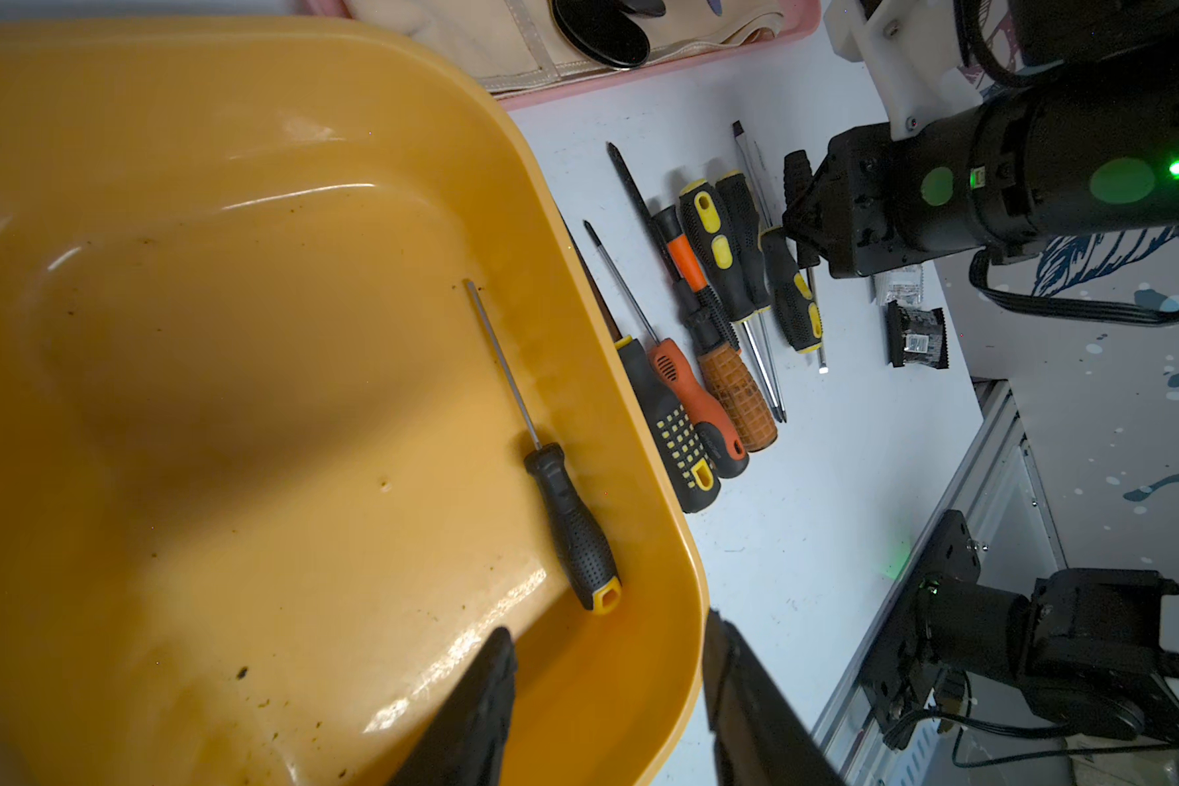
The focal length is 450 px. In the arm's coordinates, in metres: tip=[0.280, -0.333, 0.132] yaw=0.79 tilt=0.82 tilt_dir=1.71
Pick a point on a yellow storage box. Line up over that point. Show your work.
Yellow storage box: pixel (253, 342)
Where the gripper would land: (464, 554)
Offset right in the picture ≈ -0.077 m
Offset up in the picture ≈ 0.075 m
Picture right, in the arm's axes = (cos(yaw), sin(yaw)) = (cos(0.79), sin(0.79)) = (0.704, 0.710)
Picture up, in the arm's axes = (-sin(yaw), cos(yaw)) = (-0.710, 0.704)
Move = offset right · picture right + offset up · picture up = -0.077 · (0.704, 0.710) + 0.075 · (-0.710, 0.704) = (-0.107, -0.002) m
Target = tip + move = (0.280, -0.333) + (-0.107, -0.002) = (0.173, -0.335) m
Length of the move = √((-0.107)² + (-0.002)²) = 0.107 m
Lined up to begin with (within 0.02 m)? 0.107 ≥ 0.02, so no
